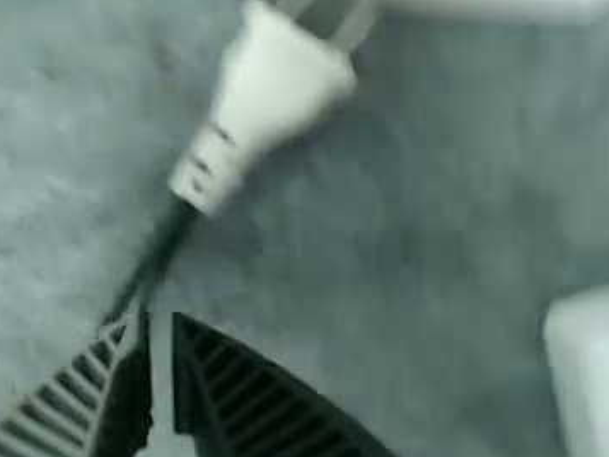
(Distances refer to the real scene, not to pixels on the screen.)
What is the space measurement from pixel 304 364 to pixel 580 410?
50 millimetres

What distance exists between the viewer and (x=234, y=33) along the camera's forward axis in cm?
15.5

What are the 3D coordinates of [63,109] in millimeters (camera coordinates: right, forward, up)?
(-49, 153, 24)

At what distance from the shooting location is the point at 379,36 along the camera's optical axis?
15.6 cm

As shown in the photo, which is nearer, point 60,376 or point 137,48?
point 60,376

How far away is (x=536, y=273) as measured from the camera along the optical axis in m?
0.157

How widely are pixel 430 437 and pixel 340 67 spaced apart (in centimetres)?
7.4

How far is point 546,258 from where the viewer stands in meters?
0.157

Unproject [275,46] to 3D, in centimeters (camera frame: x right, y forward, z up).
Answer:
(-0.5, 14.2, 3.4)

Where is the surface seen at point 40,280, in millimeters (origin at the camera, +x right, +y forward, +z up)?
(-54, 153, -11)

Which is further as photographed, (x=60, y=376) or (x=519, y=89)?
(x=519, y=89)

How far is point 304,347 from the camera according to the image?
15.5 cm

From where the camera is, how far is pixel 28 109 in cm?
15.3

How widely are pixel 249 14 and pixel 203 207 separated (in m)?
0.042

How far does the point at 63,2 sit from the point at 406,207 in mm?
81

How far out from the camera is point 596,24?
0.158m

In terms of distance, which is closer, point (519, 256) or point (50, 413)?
point (50, 413)

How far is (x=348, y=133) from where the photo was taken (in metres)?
0.155

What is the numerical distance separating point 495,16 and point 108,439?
111mm

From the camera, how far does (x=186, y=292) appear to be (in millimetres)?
154

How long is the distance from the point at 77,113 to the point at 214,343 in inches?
2.49
